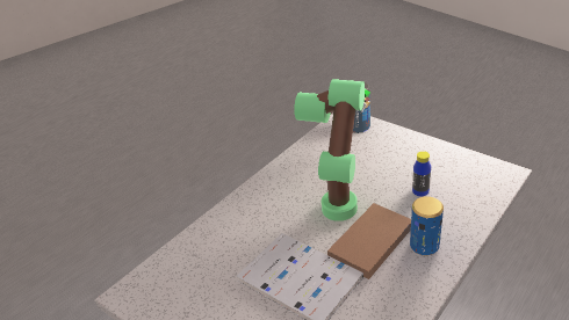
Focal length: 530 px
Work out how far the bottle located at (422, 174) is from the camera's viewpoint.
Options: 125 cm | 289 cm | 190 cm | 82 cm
125 cm
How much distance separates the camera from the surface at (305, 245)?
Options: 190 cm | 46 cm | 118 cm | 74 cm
118 cm
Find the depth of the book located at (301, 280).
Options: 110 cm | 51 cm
110 cm
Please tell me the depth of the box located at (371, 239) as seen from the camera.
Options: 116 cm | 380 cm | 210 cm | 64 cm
116 cm
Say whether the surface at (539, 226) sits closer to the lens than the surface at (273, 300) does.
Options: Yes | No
No
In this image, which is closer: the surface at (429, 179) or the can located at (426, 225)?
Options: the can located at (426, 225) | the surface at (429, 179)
the can located at (426, 225)
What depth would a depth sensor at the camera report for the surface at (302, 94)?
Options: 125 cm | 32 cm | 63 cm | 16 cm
125 cm
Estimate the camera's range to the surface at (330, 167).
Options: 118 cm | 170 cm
118 cm
